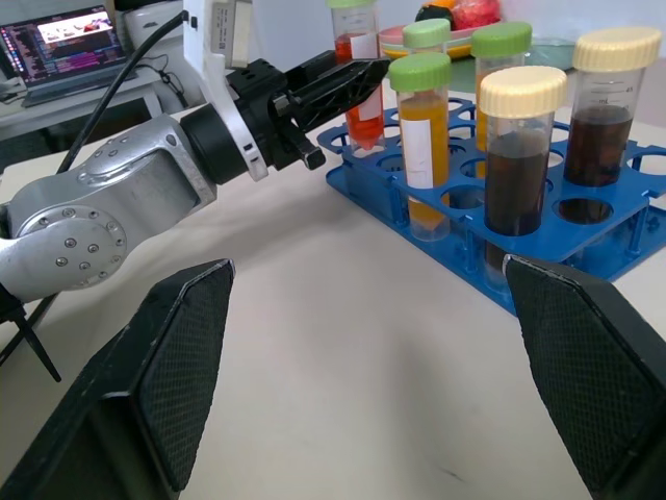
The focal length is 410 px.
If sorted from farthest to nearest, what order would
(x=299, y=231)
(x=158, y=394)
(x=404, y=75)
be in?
(x=299, y=231), (x=404, y=75), (x=158, y=394)

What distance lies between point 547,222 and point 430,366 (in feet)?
0.31

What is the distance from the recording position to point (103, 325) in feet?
0.89

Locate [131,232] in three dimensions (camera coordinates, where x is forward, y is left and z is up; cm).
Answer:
(23.4, 11.3, 1.0)

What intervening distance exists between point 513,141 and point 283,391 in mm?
160

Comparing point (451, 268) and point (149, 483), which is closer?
point (149, 483)

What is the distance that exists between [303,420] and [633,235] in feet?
0.66

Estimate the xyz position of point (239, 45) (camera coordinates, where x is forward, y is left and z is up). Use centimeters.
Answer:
(22.0, 4.8, 11.0)

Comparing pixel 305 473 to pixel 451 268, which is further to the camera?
pixel 451 268

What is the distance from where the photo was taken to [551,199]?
225 mm

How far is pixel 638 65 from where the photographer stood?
18.9 cm

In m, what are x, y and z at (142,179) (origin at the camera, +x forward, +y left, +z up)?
(0.226, 0.103, 0.038)

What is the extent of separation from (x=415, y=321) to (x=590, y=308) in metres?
0.16

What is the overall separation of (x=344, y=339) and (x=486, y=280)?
85mm

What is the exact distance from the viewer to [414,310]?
0.23 meters

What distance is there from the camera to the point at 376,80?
263mm

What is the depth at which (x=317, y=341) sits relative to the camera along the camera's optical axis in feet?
0.74

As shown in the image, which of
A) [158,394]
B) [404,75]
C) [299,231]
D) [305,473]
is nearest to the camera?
[158,394]

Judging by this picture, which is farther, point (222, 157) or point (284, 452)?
point (222, 157)

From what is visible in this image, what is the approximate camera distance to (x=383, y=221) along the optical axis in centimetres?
30.7

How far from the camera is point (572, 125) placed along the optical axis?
0.22 meters

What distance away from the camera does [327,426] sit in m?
0.18

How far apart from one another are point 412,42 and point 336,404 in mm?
245
